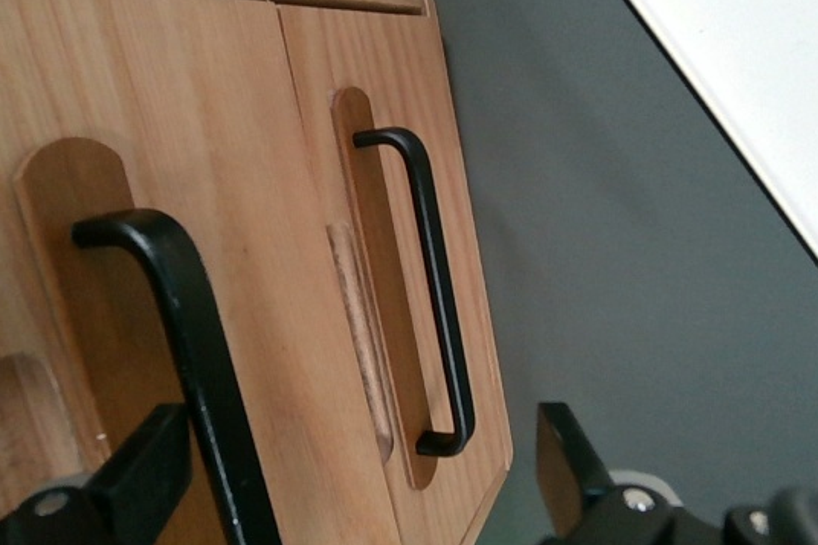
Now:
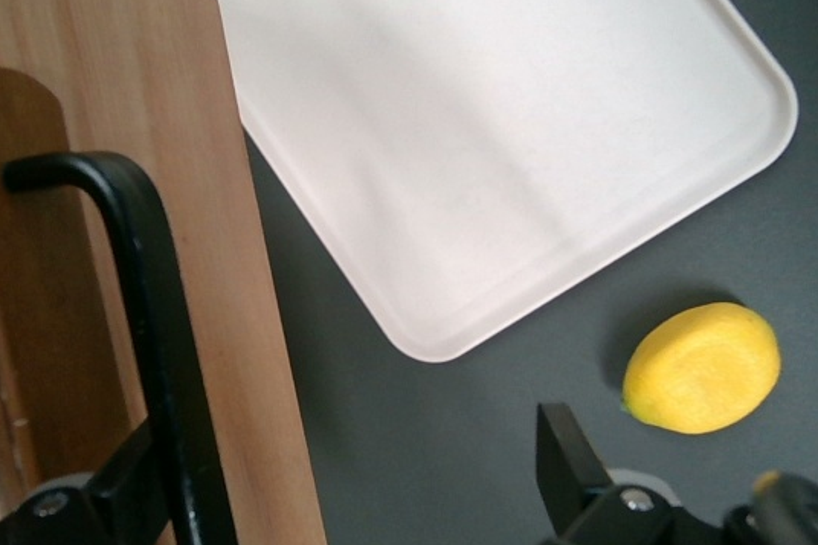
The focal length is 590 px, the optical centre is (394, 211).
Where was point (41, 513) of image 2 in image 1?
on the gripper
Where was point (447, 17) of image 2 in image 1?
out of view
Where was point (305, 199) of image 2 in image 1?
[727, 119]
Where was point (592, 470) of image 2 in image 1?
on the gripper
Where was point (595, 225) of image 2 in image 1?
out of view
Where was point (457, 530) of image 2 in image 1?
out of view
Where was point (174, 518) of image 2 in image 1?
on the gripper
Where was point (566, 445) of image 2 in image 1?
on the gripper
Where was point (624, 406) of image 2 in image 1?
out of view
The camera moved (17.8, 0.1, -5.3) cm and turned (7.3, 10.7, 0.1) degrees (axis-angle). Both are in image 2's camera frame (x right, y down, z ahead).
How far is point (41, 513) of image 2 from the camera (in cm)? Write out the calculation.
Match in image 1: it moves with the camera, so can't triangulate
Estimated depth: about 9.6 cm
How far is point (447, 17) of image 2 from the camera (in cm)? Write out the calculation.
Match in image 1: out of view, so can't triangulate
Estimated depth: about 35.7 cm
